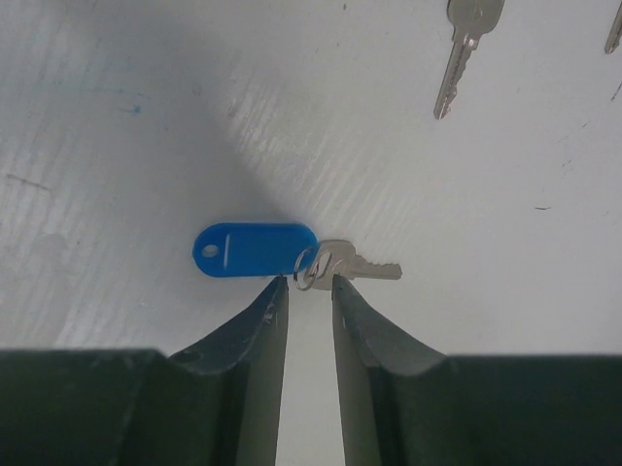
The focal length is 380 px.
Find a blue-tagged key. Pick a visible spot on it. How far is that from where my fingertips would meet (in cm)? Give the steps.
Where the fingertips would meet: at (308, 282), depth ~ 14.9 cm
Blue-tagged key: at (229, 249), depth ~ 14.1 cm
Ahead = object depth - fingertip depth = 14.1 - 14.9 = -0.8 cm
Right of the fingertips ~ -2.9 cm
Down from the fingertips ~ -1.3 cm
Distance = sqrt(ahead**2 + right**2 + down**2) = sqrt((-0.8)**2 + (-2.9)**2 + (-1.3)**2) = 3.3 cm
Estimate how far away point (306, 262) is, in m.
0.158
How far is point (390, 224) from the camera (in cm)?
17.0
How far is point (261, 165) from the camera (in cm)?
13.3
